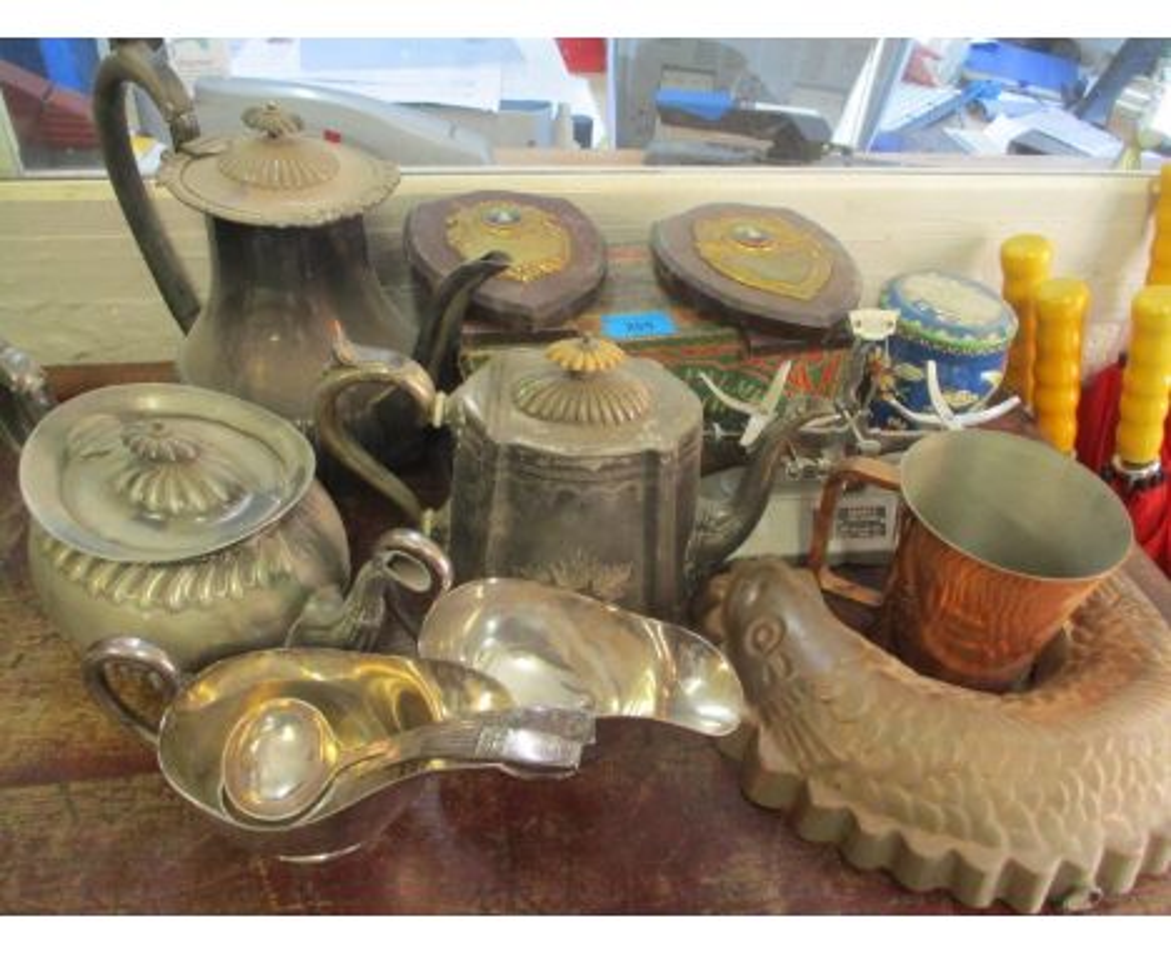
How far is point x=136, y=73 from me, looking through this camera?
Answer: 0.778m
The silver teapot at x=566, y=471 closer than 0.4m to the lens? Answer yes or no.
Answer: no
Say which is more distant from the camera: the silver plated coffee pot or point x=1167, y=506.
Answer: point x=1167, y=506
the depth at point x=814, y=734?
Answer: 0.750m
